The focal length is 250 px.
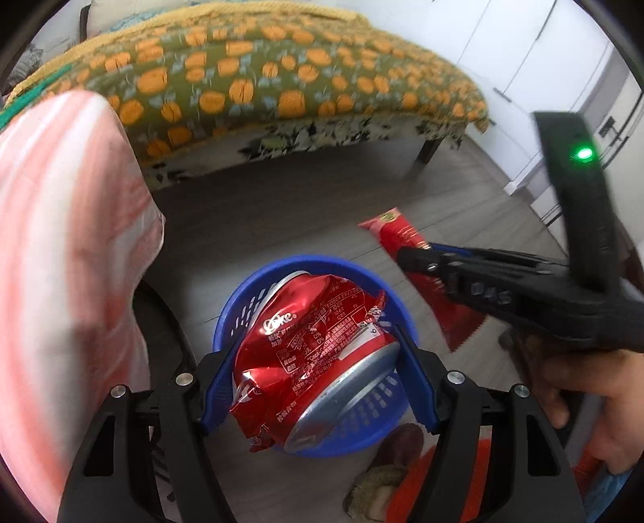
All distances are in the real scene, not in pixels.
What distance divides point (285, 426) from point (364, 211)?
72.4cm

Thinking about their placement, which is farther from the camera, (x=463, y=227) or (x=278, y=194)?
(x=463, y=227)

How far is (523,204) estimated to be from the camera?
1.20 m

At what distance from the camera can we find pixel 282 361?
87 millimetres

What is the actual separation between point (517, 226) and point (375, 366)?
4.704 ft

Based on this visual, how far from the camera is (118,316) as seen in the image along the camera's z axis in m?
0.12

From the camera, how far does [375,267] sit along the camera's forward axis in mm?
653

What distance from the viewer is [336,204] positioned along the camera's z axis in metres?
0.72

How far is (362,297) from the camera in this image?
11.6 centimetres

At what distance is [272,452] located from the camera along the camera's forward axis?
0.40 metres

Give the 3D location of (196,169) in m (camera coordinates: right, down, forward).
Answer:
(-0.271, -0.214, 0.453)

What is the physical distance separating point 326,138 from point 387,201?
32.2cm

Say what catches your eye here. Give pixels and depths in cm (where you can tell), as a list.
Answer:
- wrapper (399, 233): 18.0 cm
- blue mesh trash basket (238, 310)
- pink striped cloth (60, 241)
- crushed red Coke can (310, 342): 9.5 cm

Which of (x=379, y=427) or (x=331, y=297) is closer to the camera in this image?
(x=331, y=297)

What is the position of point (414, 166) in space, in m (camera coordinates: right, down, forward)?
(0.408, -0.449, 0.957)

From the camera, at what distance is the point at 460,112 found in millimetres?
570

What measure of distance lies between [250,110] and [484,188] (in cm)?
128.4

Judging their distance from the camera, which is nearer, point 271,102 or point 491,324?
point 271,102
